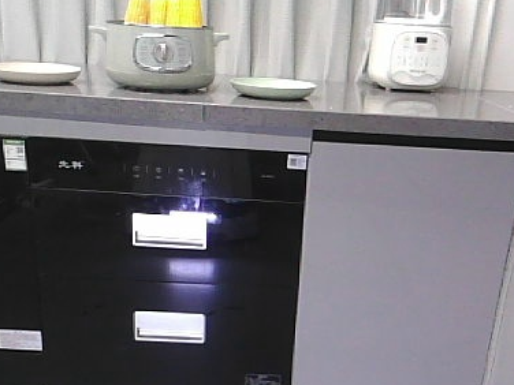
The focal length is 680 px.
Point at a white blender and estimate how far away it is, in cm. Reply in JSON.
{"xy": [412, 32], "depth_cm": 174.4}
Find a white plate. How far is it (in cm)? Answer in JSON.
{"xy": [12, 73], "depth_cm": 143.9}
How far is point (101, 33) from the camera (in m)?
1.50
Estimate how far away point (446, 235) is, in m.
1.51
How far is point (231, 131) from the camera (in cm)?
141.6
